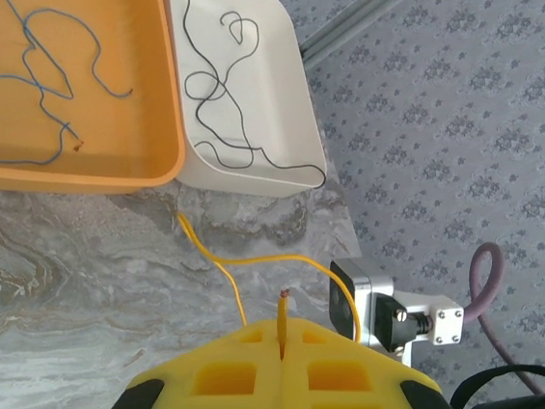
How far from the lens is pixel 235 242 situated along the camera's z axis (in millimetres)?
515

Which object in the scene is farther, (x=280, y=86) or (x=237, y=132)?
(x=280, y=86)

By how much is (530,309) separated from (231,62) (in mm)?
630

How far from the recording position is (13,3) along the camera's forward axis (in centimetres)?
39.8

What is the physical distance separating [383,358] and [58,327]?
35.1cm

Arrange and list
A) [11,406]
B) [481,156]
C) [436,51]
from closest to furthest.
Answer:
1. [11,406]
2. [481,156]
3. [436,51]

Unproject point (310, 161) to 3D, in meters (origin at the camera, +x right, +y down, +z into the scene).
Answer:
(0.060, -0.069, 0.606)

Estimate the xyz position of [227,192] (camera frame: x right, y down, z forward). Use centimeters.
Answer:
(-6.2, -1.7, 52.1)

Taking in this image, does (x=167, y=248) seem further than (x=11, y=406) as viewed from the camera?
Yes

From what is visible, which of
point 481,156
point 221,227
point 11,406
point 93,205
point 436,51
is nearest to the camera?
point 11,406

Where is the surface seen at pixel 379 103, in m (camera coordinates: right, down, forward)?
(0.219, -0.206, 0.767)

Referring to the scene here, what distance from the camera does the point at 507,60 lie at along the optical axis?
609mm

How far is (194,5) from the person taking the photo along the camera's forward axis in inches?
23.65

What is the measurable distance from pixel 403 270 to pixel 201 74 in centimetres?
51.9

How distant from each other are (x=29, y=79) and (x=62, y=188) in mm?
136

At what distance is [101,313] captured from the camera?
36.8 cm

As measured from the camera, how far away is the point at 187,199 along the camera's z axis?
1.586 ft

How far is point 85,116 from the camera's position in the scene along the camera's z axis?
0.41m

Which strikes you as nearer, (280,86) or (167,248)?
(167,248)

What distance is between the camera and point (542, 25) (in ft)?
1.89

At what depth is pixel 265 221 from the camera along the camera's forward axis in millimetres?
570

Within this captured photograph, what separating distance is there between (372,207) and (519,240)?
267mm

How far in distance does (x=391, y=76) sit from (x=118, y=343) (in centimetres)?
66.8
